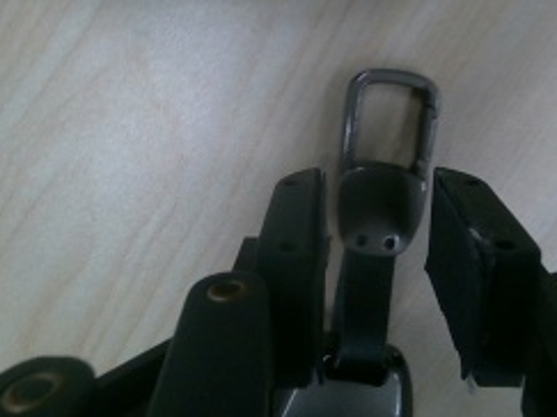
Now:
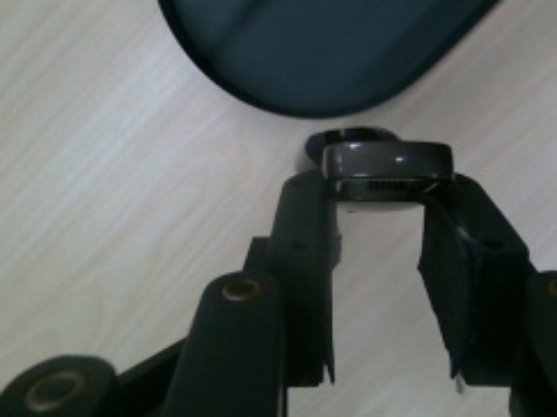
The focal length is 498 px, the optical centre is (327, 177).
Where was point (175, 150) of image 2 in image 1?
[0, 133]
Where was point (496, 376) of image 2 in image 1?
on the gripper
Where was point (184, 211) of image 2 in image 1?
[62, 270]
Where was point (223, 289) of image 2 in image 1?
on the gripper
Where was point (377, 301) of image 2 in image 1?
hidden
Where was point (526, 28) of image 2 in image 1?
out of view
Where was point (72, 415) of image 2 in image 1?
on the gripper
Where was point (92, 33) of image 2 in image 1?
out of view
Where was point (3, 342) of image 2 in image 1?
out of view
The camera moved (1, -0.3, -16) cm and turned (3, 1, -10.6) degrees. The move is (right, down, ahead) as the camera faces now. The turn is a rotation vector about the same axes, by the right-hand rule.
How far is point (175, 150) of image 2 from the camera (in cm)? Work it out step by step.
In image 1: (0, 133)
Lens distortion: small
With the camera's turn undone = (0, 133) rotated by (-3, -1, 10.6) degrees = (1, 98)
Parallax in x = 1 − 175 = -174 px
Pixels from centre = 1 − 327 = -326 px
Depth = (focal length × move right − pixels from centre × move ahead) / parallax = (498 × 1 − (-326) × (-16)) / (-174) = (498 − 5216) / (-174) = -4718 / (-174) = 27.1 cm
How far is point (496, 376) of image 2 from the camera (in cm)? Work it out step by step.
In image 1: it moves with the camera, so can't triangulate
Depth ≈ 8.1 cm
